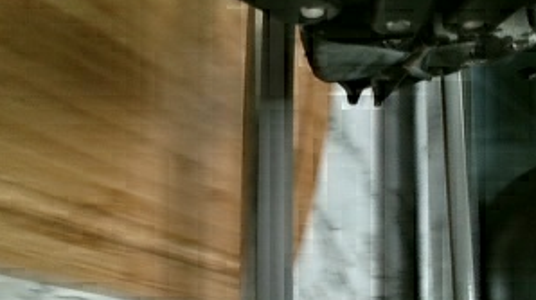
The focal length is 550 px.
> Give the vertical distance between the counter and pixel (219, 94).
2.1 centimeters
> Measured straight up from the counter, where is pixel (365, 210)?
0.0 centimeters
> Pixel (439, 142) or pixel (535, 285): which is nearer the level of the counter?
pixel (439, 142)
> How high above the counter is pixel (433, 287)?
3.3 centimeters
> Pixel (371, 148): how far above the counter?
0.0 centimeters
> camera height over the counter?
18.6 centimeters
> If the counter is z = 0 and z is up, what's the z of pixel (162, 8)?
2.1 centimeters
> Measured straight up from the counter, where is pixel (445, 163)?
4.0 centimeters
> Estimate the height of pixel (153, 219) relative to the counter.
2.0 centimeters
